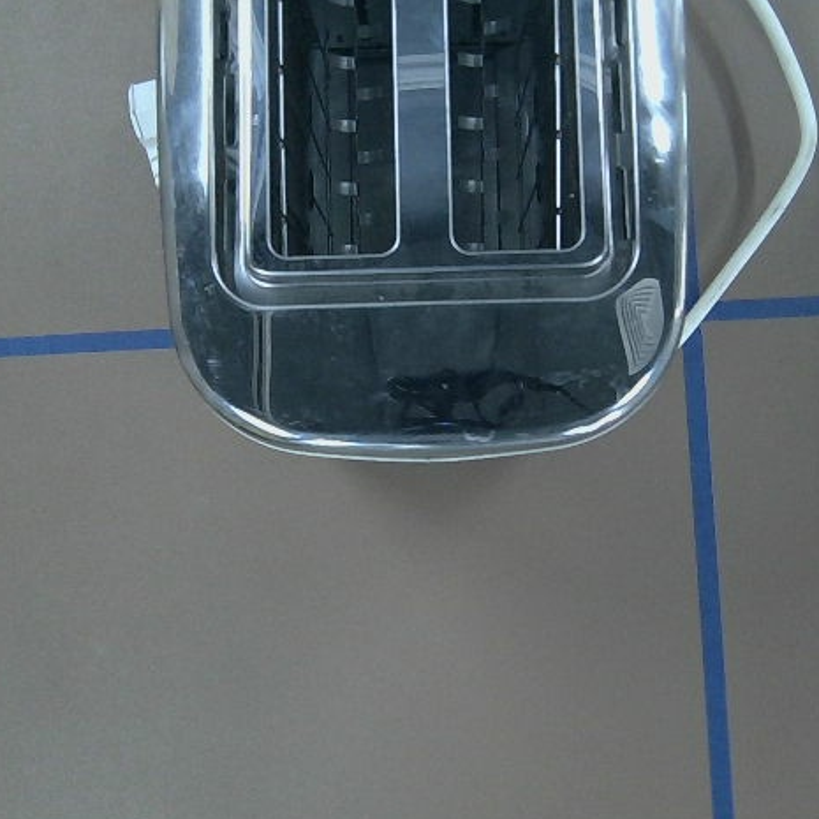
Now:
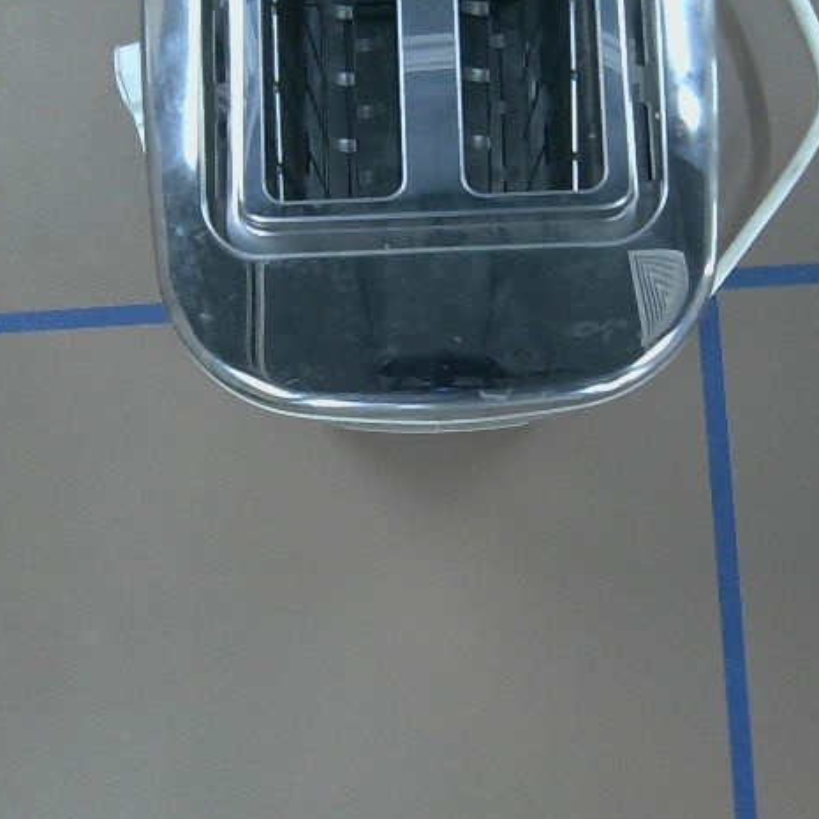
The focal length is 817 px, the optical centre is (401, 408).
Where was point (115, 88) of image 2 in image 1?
[129, 124]
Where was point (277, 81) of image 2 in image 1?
[282, 137]
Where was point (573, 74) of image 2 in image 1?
[557, 134]
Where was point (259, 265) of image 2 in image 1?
[265, 315]
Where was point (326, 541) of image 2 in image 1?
[326, 558]
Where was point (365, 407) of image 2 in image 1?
[360, 447]
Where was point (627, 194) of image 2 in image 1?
[603, 252]
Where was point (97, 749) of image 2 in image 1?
[106, 754]
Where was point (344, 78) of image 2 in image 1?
[346, 125]
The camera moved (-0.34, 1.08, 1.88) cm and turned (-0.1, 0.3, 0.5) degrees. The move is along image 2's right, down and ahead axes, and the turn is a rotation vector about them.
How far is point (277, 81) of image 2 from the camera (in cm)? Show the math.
Same point in image 1: (282, 137)
Lens distortion: small
With the camera's turn undone = (282, 137) rotated by (0.1, -0.3, -0.5) degrees = (275, 136)
Shift in y = 136 - 81 = 55 px
Pixels from centre = 136 - 408 = -272 px
Depth = (focal length × move down - pixels from centre × move ahead) / shift = (817 × 1.08 - (-272) × 1.88) / 55 = (882.36 - (-511.36)) / 55 = 1393.72 / 55 = 25.3 cm
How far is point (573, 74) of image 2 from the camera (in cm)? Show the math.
Same point in image 1: (557, 134)
Lens distortion: small
With the camera's turn undone = (557, 134) rotated by (0.1, -0.3, -0.5) degrees = (550, 131)
Shift in y = 131 - 74 = 57 px
Pixels from centre = 131 - 408 = -277 px
Depth = (focal length × move down - pixels from centre × move ahead) / shift = (817 × 1.08 - (-277) × 1.88) / 57 = (882.36 - (-520.76)) / 57 = 1403.12 / 57 = 24.6 cm
